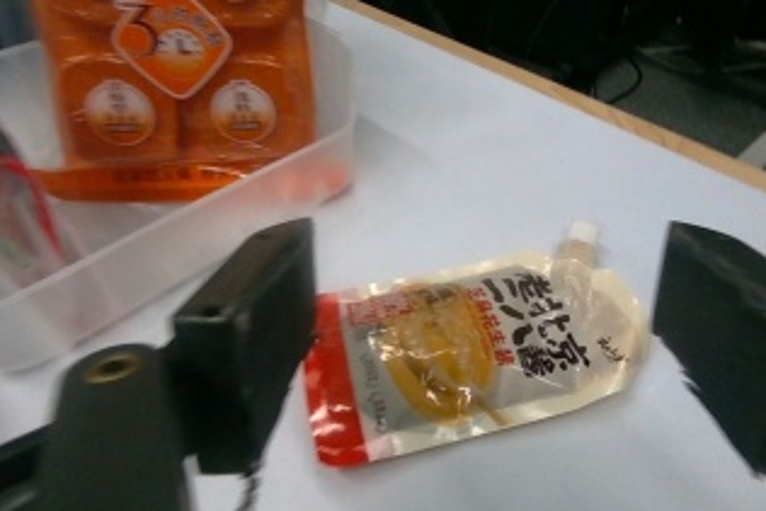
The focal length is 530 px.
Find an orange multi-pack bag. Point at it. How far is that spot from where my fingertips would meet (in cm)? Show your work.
Where the fingertips would meet: at (474, 262), depth ≈ 11.2 cm
Orange multi-pack bag: at (170, 18), depth ≈ 28.6 cm
Ahead = object depth - fingertip depth = 28.6 - 11.2 = 17.4 cm
Right of the fingertips ≈ -15.2 cm
Down from the fingertips ≈ -12.4 cm
Total distance = √(ahead² + right² + down²) = √(17.4² + (-15.2)² + (-12.4)²) = 26.2 cm
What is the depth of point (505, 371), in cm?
23.0
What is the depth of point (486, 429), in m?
0.22
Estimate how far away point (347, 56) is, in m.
0.30
